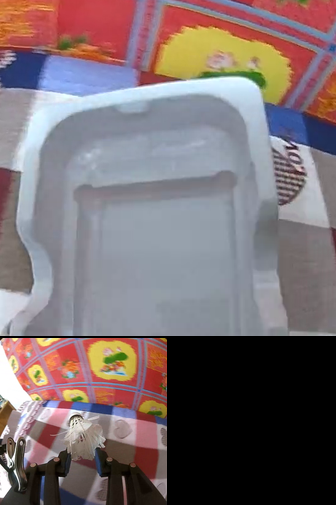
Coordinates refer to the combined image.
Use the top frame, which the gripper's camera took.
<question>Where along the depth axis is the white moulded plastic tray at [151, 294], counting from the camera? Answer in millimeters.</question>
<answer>roughly 97 millimeters</answer>
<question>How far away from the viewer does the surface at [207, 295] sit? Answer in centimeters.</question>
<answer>roughly 9.4 centimeters</answer>
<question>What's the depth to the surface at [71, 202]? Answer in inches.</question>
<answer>roughly 4.1 inches</answer>
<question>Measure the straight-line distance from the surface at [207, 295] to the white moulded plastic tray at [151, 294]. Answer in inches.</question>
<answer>roughly 0.6 inches</answer>
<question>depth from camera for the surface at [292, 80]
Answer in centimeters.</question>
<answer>roughly 31.2 centimeters</answer>
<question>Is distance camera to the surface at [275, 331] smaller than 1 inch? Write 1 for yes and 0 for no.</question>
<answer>0</answer>
